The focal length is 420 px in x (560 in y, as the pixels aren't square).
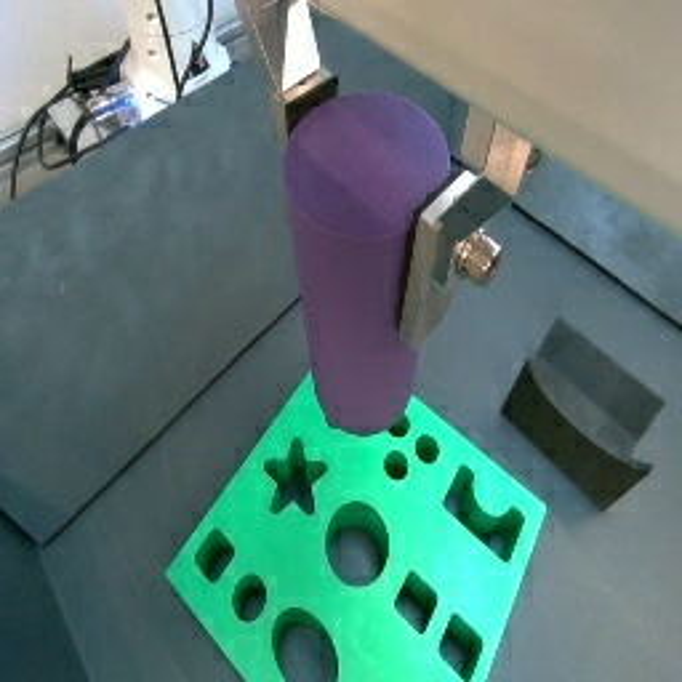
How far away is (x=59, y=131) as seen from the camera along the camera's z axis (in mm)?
670

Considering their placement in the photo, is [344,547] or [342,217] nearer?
[342,217]

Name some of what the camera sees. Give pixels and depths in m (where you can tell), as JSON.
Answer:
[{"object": "dark brown notched block", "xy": [587, 414]}, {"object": "green block", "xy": [262, 584], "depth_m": 0.340}]

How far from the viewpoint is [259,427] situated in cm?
44.7

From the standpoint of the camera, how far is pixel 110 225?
40.0cm

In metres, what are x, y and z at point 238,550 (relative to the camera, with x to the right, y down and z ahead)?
(-0.077, 0.127, 0.341)

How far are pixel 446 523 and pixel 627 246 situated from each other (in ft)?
1.406

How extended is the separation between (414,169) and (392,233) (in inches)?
0.79

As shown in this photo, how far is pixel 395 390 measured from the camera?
16.8 cm

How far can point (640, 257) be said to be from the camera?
55.5cm

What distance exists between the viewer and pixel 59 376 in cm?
38.1

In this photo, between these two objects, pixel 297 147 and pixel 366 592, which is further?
pixel 366 592

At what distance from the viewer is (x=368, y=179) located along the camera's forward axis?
0.120 metres

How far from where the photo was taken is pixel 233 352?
0.478 metres

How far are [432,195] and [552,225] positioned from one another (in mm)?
556

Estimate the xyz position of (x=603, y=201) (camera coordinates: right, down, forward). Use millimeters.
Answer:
(396, -157, 605)

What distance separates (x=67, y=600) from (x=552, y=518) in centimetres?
45.3

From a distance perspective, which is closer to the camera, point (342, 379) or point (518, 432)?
point (342, 379)
